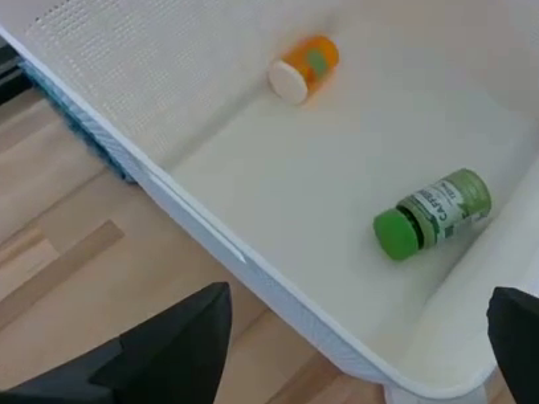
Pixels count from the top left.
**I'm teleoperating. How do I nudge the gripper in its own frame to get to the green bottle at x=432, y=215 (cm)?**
Right: 8.2 cm / down: 5.9 cm / forward: 24.7 cm

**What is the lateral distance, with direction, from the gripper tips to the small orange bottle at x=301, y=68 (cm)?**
Left: 3.2 cm

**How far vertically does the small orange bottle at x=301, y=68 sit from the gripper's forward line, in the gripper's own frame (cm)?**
Up: 5.8 cm

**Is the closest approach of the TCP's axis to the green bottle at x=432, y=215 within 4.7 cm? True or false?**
False

